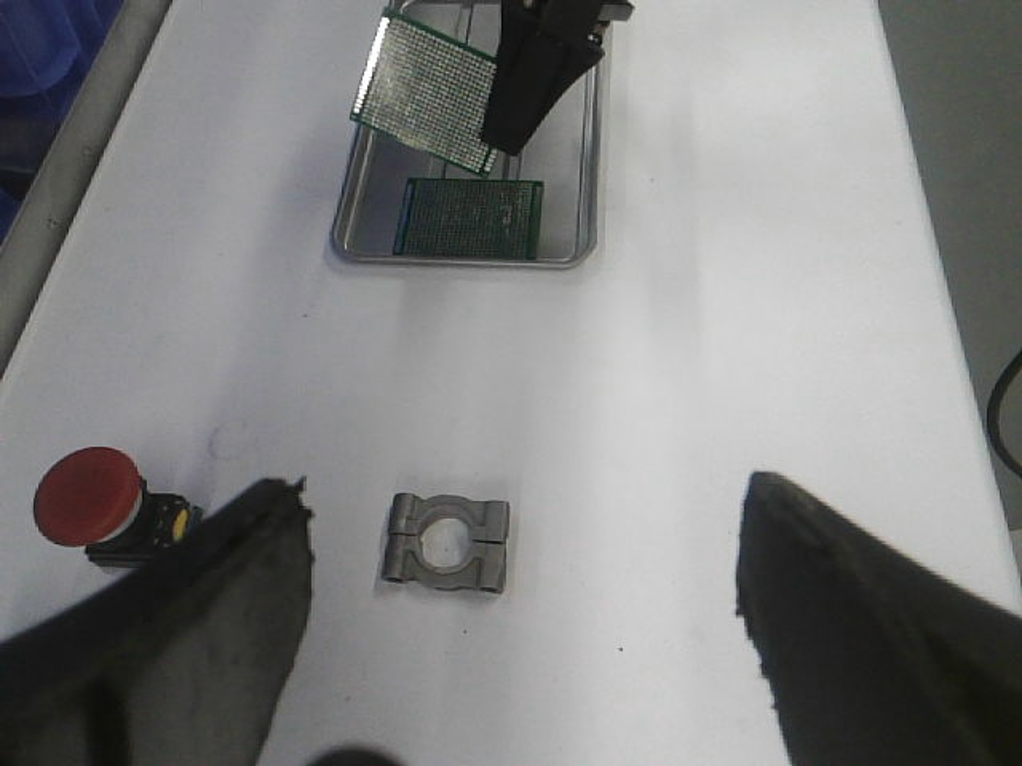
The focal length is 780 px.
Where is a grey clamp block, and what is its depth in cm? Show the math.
Position in the image: (449, 541)
Endpoints: (389, 536), (505, 548)
Size in pixels = √((505 - 389)² + (548 - 536)²) = 117 px
True size ≈ 5.0 cm
Depth = focal length · true size / size in pixels = 780 · 5.0 / 117 = 33.3 cm
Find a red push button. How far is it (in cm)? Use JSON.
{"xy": [90, 503], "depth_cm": 27.8}
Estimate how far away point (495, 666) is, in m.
0.315
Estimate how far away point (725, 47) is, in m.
0.487
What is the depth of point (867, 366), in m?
0.377
